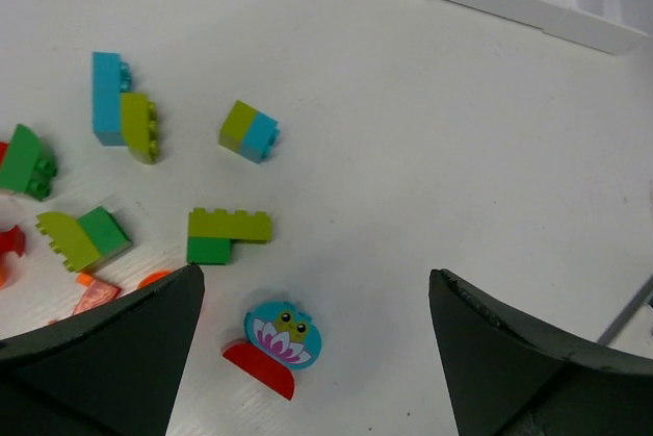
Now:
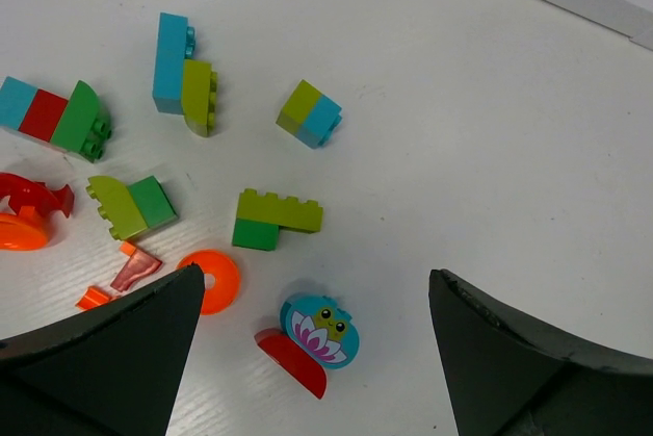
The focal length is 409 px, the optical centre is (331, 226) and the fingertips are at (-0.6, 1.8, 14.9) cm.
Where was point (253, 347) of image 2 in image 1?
[219, 359]
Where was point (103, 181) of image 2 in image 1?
[52, 217]
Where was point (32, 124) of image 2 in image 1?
out of view
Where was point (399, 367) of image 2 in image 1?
[366, 362]
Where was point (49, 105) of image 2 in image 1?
out of view
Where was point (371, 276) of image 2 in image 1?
[328, 277]
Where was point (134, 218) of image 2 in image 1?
[87, 248]
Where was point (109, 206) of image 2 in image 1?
[61, 240]
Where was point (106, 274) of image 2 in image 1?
[66, 307]
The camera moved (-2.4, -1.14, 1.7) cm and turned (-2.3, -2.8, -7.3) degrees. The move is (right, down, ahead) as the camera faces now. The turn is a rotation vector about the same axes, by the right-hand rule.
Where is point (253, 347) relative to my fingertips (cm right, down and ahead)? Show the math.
Same point in image 1: (219, 359)
Lens distortion: small
Without the rotation = (219, 359) rotated by (2.3, 2.8, 7.3) degrees = (227, 326)
Parallax in x = 227 − 253 = -26 px
Pixels from centre = 227 − 331 = -104 px
Depth = (focal length × move right − pixels from centre × move ahead) / parallax = (409 × (-2.4) − (-104) × 1.7) / (-26) = (-981.6 − (-176.8)) / (-26) = -804.8 / (-26) = 31.0 cm
Right of the camera = (x − centre x) × depth / focal length = (253 − 331) × 31.0 / 409 = -5.9 cm
Down from the camera = (y − centre y) × depth / focal length = (347 − 226) × 31.0 / 409 = 9.2 cm
From the fingertips = (right, down, depth) − fingertips = (-5.9, 9.2, 31.0) − (-0.6, 1.8, 14.9) = (-5.3, 7.4, 16.1) cm
Between the fingers? no
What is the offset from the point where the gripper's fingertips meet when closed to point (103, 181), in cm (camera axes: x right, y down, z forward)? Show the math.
Same point in image 1: (52, 217)
Lens distortion: small, but the shift is too small to rely on once the turn is undone
Estimated depth ≈ 27.1 cm
Right of the camera ≈ -15.3 cm
Down from the camera ≈ -3.0 cm
From the fingertips = (right, down, depth) − fingertips = (-15.3, -3.0, 27.1) − (-0.6, 1.8, 14.9) = (-14.7, -4.8, 12.2) cm
Between the fingers? no
